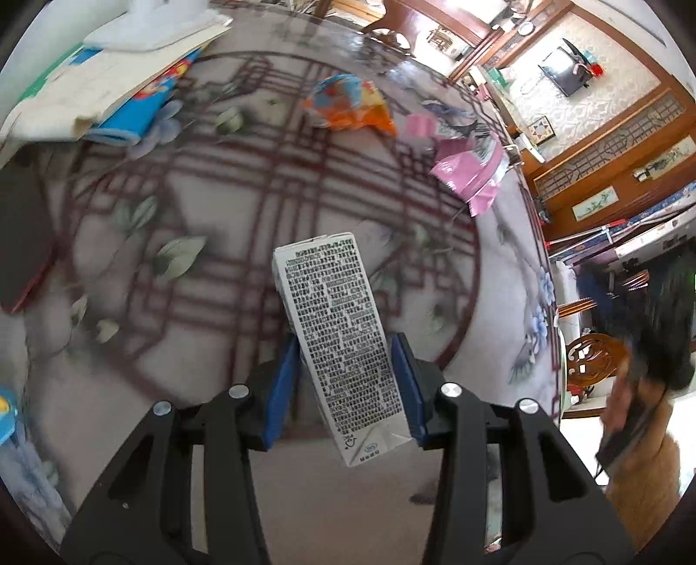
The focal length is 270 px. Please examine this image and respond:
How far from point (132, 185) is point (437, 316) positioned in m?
0.277

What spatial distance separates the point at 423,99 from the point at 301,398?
45.2cm

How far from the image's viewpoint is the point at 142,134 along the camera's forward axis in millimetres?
155

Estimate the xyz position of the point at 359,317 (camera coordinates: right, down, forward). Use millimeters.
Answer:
(6, 21, 125)

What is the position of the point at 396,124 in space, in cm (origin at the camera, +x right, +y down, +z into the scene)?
(6.3, -18.7, 29.8)

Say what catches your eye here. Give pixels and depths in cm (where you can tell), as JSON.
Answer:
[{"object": "dark television", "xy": [563, 72]}, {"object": "table", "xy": [304, 499], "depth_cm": 13.2}]

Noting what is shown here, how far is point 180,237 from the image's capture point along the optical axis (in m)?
0.156

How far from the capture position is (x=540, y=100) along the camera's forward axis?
1947mm

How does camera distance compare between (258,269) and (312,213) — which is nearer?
(258,269)

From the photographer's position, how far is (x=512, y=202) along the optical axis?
1.236 ft

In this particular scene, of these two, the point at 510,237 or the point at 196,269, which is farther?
the point at 510,237

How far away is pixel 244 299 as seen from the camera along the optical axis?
164mm

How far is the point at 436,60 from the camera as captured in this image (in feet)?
9.034

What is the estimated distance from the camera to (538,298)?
1.066ft

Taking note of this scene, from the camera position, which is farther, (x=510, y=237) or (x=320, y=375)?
(x=510, y=237)

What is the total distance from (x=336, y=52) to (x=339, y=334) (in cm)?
42.6

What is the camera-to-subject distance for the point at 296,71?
26.1cm

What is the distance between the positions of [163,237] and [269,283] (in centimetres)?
8.3
